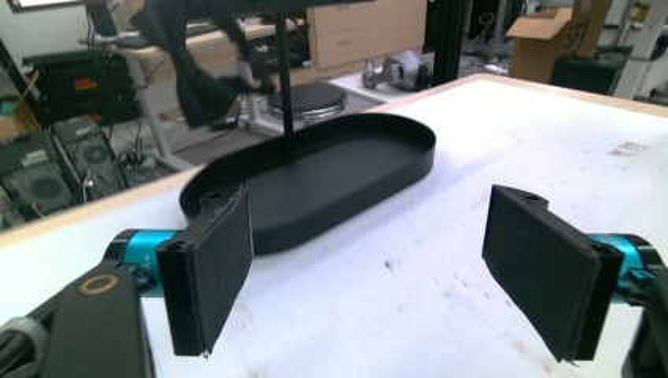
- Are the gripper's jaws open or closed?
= open
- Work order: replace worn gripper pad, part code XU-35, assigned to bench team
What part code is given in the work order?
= XU-35
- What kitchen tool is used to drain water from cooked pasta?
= a colander
- Work out how far the tray at pixel (355,166) is from the point at (276,142). (Unit: cm) Round it. Digits only.
= 10
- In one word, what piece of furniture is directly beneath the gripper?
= table
- The point at (371,101) and the point at (262,151): which of them is farther from the lens?
= point at (371,101)
- Range to the point at (276,142), in cm? Round it. Digits only.
= 42
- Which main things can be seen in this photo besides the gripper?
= black tray stand, hanging black fabric, table, cardboard box
